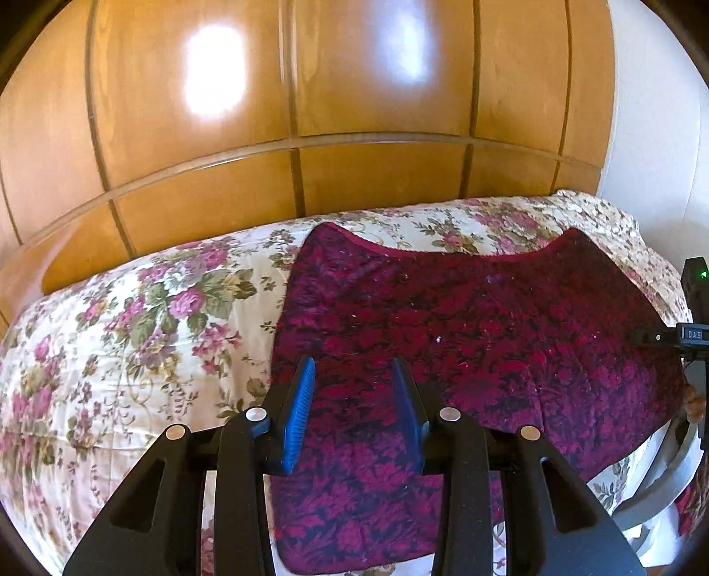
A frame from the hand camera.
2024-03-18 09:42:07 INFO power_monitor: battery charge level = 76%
Find the depth of the point at (386, 234).
Answer:
0.417 m
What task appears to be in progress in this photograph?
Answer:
A piece of patterned fabric appears to be being handled, possibly for folding or spreading out.
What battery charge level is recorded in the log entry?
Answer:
The recorded battery charge level is 76%.
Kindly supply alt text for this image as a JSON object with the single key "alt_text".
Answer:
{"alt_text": "A dark red patterned cloth on a floral fabric, with black and blue gripper fingers in the foreground and wooden panelling behind."}
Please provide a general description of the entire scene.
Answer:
A dark red patterned cloth lies on a pale surface covered with a pink and green floral fabric, in front of glossy wooden panelling. Two black gripper fingers with blue inner surfaces extend from the bottom of the view. Part of another black device is visible at the right edge, near one end of the cloth.
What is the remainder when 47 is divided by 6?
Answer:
The remainder is 5.
Can you tell me which is farther away, the wooden panelled wall seen at (355, 111) or the point at (516, 485)?
Answer:
The wooden panelled wall seen at (355, 111)
